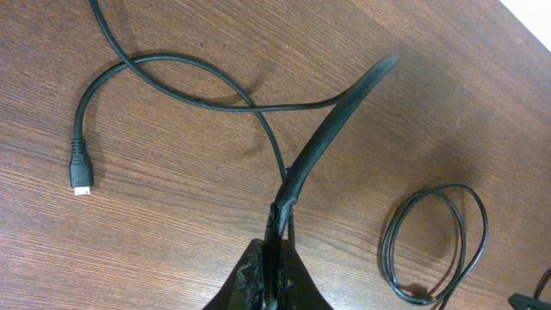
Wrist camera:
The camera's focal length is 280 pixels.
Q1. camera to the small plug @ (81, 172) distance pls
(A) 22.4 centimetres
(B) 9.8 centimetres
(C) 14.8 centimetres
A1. A

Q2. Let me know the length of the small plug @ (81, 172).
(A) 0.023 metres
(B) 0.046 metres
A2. B

